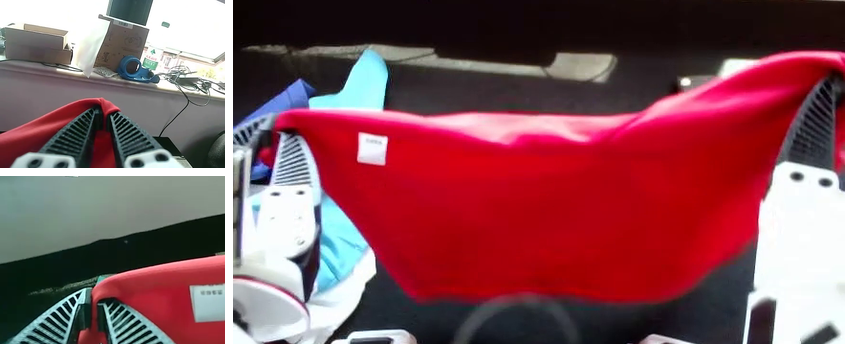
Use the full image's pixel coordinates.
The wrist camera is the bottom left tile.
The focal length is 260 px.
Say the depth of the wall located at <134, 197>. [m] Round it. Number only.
0.59
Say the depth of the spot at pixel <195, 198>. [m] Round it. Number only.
0.58
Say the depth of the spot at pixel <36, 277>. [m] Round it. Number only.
0.62
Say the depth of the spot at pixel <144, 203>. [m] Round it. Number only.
0.59
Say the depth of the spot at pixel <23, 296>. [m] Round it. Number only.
0.60
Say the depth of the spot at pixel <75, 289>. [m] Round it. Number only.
0.56
